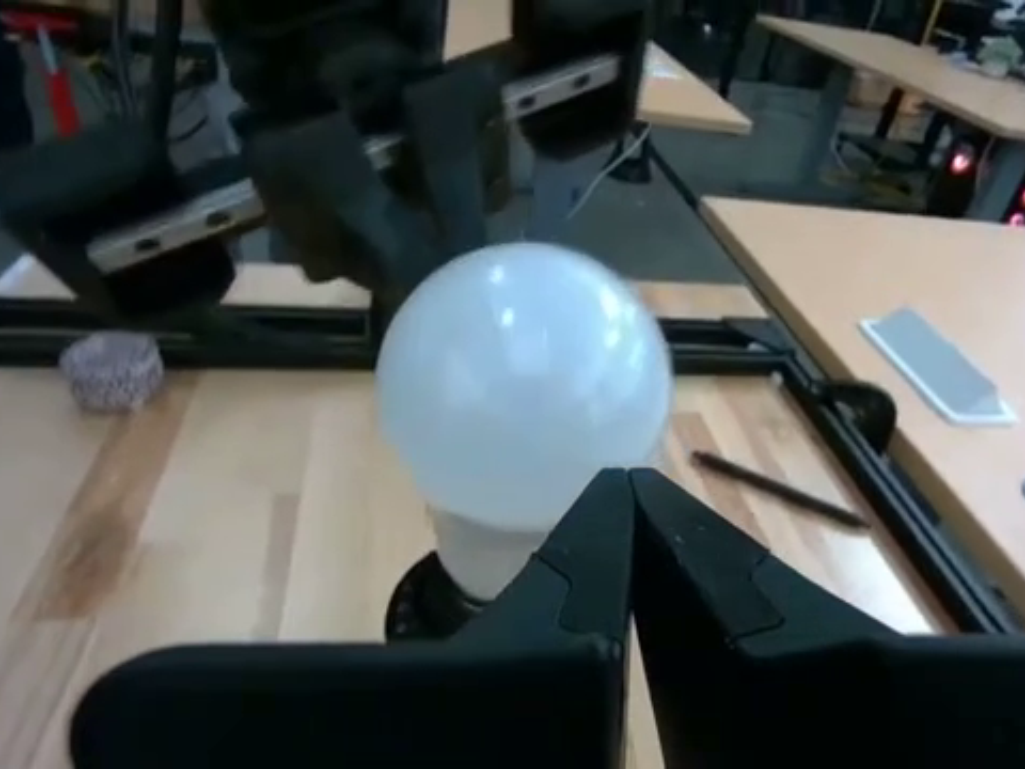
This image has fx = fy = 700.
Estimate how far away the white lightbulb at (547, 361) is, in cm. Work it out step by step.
Physical size ≈ 5.5 cm
Endpoints: (415, 475), (631, 291)
Size in the image = √((631 - 415)² + (475 - 291)²) = 284 px
Distance from the camera = focal length · physical size / size in the image = 700 · 5.5 / 284 = 13.6 cm
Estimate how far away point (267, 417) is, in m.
0.515
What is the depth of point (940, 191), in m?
3.224
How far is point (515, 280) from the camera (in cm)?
13.0
